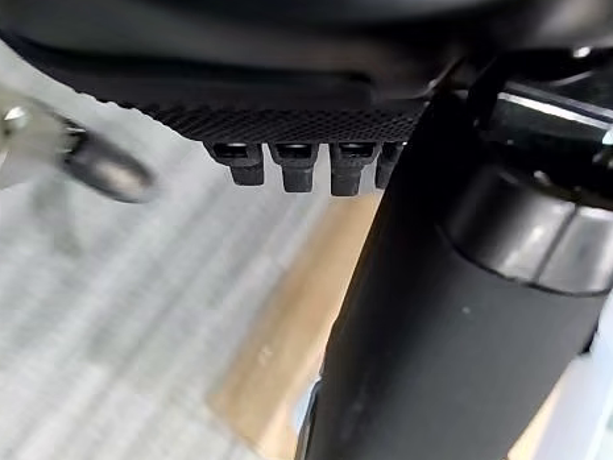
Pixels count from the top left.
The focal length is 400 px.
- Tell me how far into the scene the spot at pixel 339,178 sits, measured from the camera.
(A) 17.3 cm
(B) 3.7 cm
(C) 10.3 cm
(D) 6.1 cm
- (A) 17.3 cm
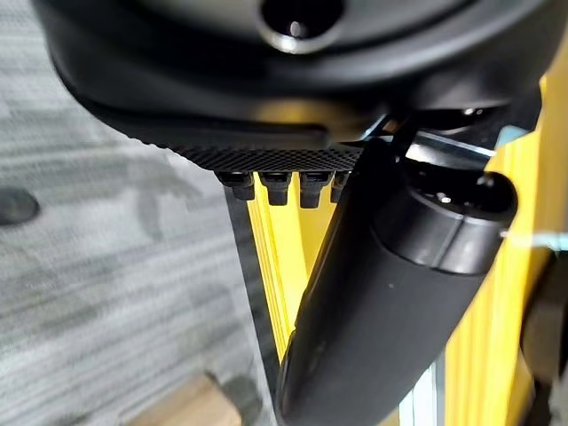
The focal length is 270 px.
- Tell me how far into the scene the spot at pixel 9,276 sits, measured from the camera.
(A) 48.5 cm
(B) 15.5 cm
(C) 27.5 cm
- (A) 48.5 cm
